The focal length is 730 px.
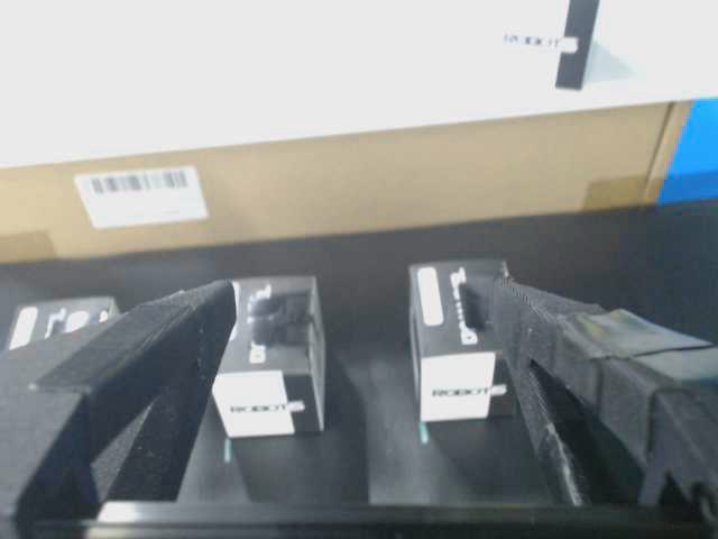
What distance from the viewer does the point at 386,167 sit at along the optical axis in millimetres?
427

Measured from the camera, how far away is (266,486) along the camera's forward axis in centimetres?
34.7

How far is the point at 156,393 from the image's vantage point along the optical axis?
0.113 meters

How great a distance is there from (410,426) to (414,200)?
0.483 feet

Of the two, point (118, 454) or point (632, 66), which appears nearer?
point (118, 454)

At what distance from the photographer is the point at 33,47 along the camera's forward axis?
0.448 meters

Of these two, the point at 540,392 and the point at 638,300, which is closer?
the point at 540,392

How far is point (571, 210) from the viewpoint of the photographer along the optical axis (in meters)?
0.466

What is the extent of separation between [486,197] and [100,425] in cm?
38.3

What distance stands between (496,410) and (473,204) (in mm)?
146

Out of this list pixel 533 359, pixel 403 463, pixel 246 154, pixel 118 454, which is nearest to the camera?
pixel 118 454

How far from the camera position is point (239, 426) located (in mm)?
358

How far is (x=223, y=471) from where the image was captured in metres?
0.354

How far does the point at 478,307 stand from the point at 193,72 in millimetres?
210

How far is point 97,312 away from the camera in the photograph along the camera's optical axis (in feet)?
1.167

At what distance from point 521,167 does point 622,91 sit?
75 millimetres

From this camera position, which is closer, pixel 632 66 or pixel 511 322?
pixel 511 322

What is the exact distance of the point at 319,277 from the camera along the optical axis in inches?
17.27

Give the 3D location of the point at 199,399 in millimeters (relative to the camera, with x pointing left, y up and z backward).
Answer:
(29, -22, -134)

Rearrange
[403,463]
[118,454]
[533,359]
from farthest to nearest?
[403,463]
[533,359]
[118,454]

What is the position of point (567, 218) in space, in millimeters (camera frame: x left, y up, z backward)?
(-134, 39, -462)

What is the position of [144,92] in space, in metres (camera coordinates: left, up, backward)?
(0.117, 0.104, -0.403)

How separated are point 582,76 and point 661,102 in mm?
71
